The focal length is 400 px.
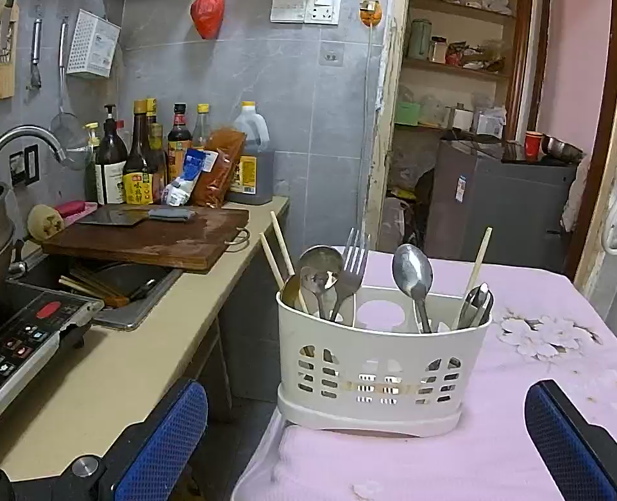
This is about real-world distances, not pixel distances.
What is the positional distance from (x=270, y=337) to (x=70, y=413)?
911mm

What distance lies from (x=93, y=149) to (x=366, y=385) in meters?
0.893

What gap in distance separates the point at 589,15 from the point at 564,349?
5.251ft

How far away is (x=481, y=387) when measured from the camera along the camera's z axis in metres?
0.405

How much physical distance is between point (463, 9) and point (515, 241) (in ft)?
4.796

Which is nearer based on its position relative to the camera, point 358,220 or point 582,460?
point 582,460

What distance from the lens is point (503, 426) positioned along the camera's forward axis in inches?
13.55

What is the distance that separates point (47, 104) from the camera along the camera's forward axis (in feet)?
2.354

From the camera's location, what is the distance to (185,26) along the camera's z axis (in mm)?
907

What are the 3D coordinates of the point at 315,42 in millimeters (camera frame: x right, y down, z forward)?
(1, -519, 891)

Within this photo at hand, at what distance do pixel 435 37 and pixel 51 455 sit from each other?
2.422 meters

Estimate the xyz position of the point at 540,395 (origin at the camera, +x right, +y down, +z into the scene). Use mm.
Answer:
(61, 39, 87)

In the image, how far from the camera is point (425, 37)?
1.951m

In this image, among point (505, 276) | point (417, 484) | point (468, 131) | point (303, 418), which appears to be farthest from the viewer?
point (468, 131)

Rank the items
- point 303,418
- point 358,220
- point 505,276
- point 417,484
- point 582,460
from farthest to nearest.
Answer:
1. point 358,220
2. point 505,276
3. point 303,418
4. point 417,484
5. point 582,460

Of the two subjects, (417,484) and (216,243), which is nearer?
(417,484)

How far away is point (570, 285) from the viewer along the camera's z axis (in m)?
0.637

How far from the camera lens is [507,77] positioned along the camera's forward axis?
1.921 m

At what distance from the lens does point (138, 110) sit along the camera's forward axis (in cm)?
82.0

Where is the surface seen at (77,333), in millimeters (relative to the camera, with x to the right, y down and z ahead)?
(-275, 92, 401)

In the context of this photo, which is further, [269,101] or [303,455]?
[269,101]

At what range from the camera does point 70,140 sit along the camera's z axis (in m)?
0.813

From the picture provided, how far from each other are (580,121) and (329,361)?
5.428ft
